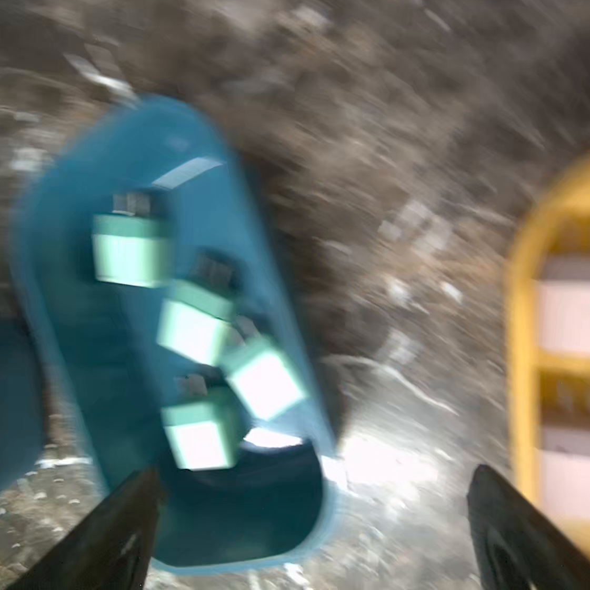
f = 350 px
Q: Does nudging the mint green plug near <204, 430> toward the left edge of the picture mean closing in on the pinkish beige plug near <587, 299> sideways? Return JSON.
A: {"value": "no"}
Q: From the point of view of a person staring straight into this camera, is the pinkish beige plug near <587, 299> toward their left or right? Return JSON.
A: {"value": "left"}
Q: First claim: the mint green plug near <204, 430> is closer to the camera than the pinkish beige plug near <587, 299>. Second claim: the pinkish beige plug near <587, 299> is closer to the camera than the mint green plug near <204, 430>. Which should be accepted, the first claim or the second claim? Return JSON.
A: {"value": "the second claim"}
